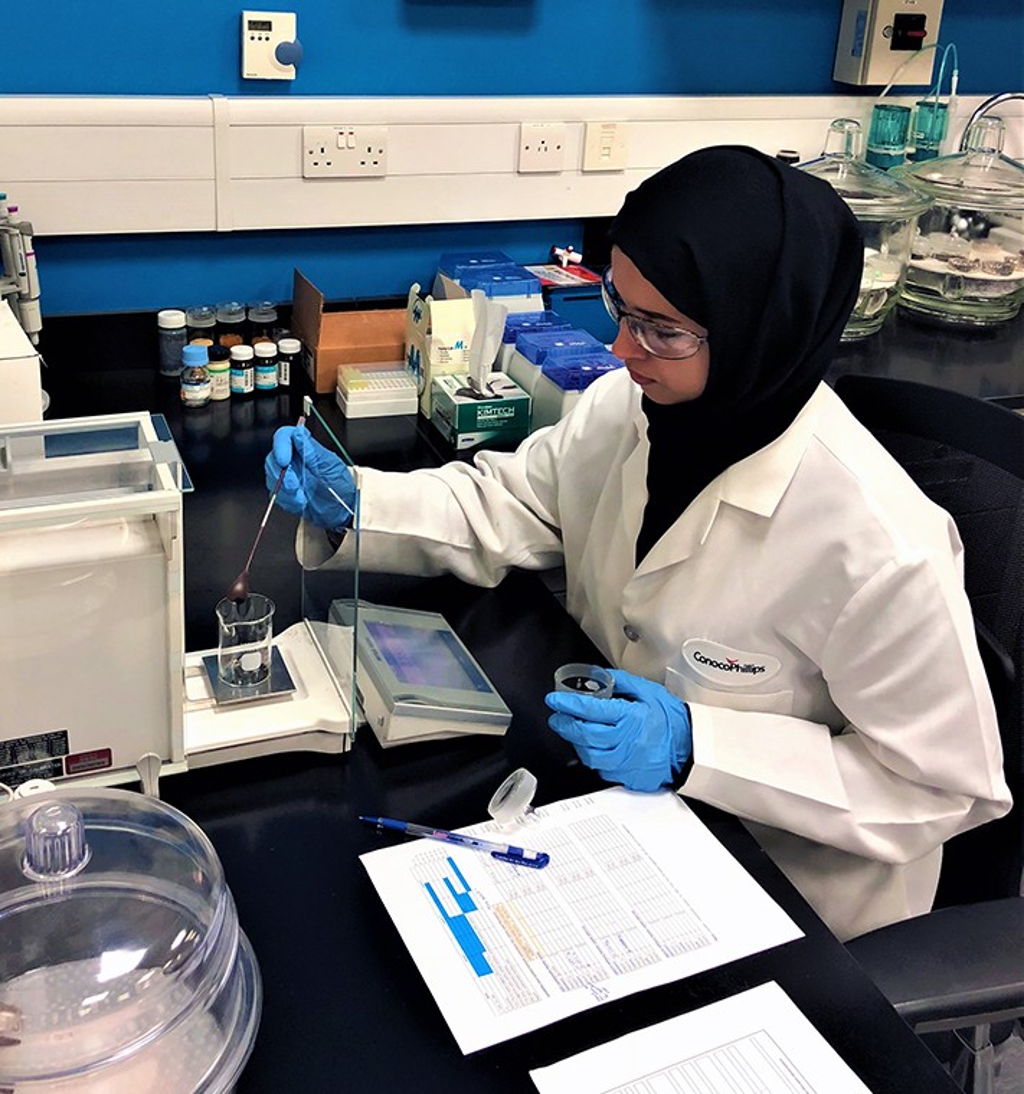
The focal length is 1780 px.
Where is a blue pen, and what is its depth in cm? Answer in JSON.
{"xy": [463, 841], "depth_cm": 139.4}
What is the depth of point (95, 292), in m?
2.199
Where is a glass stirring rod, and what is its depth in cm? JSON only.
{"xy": [244, 576], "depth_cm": 160.8}
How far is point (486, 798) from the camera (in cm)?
145.6
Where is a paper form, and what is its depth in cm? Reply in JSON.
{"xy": [573, 913], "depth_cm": 134.8}
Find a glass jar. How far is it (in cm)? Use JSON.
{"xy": [874, 222], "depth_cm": 243.4}
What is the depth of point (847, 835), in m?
1.483
